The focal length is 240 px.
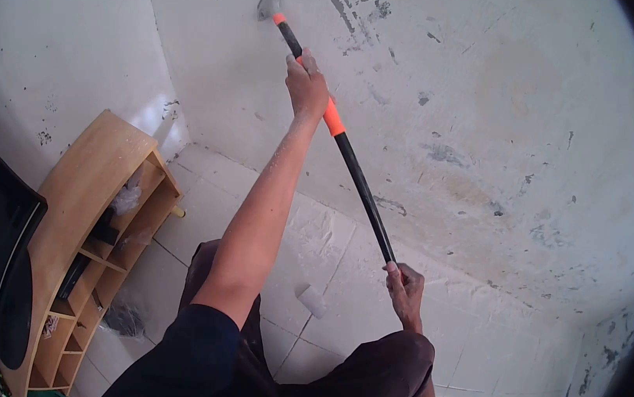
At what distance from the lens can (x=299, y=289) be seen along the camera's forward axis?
2.330 ft

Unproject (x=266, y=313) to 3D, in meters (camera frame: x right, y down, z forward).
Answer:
(-0.147, 0.353, 0.664)

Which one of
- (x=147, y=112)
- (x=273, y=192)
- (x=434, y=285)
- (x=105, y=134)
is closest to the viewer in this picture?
(x=273, y=192)

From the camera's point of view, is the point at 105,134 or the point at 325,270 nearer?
the point at 105,134

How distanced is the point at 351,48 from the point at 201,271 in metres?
0.47

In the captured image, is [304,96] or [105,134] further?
[105,134]

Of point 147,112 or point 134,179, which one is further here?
point 147,112

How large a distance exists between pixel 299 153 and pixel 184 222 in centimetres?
62.4

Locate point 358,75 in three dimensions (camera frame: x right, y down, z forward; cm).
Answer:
(8.4, -23.6, 41.8)

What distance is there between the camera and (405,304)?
16.40 inches

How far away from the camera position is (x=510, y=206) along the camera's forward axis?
45.7 cm

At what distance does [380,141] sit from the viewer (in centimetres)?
52.7

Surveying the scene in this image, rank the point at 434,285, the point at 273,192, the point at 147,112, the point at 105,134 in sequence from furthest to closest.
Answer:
the point at 434,285, the point at 147,112, the point at 105,134, the point at 273,192

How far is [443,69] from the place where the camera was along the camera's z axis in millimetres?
324

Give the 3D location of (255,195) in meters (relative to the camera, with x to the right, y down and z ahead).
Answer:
(-0.086, -0.004, 0.327)

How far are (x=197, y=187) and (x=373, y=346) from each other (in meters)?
0.79

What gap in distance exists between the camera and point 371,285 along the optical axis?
74.6 centimetres

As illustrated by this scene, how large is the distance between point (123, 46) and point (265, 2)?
47.7cm

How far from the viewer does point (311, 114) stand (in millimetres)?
348

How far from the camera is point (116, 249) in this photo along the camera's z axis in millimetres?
522

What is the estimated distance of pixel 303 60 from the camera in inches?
13.71

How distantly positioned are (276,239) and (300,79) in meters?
0.25

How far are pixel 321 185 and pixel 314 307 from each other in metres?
0.39
